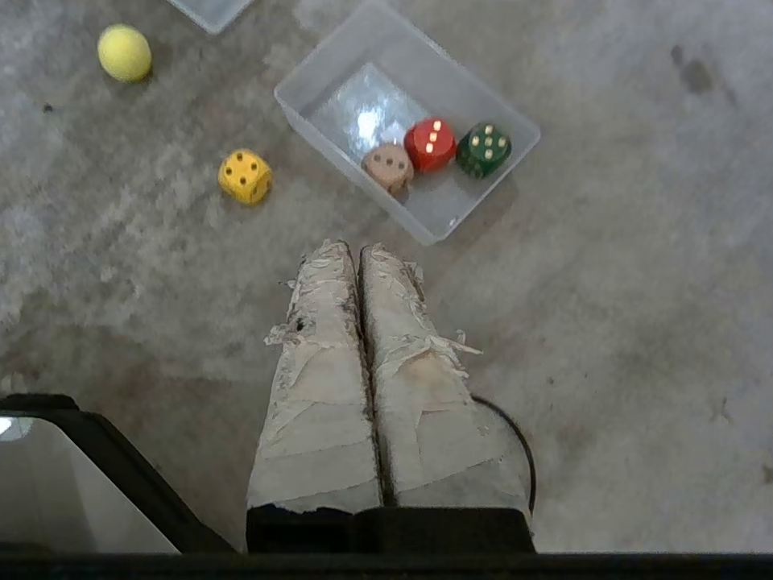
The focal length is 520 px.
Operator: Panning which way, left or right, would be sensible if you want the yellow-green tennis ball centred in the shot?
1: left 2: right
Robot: 1
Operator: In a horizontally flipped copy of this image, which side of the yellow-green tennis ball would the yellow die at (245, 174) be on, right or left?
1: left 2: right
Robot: 1
